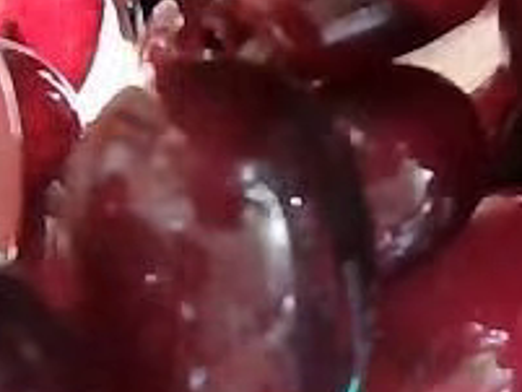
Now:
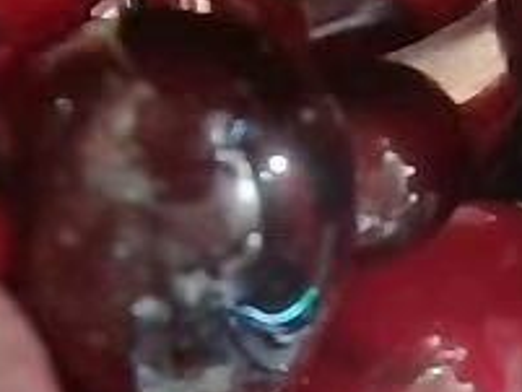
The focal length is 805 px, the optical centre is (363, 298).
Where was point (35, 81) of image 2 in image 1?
on the gripper
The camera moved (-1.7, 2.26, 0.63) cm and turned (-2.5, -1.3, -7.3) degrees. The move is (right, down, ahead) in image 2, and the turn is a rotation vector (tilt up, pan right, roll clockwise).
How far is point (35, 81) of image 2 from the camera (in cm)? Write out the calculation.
Same point in image 1: it moves with the camera, so can't triangulate
Estimated depth ≈ 6.2 cm
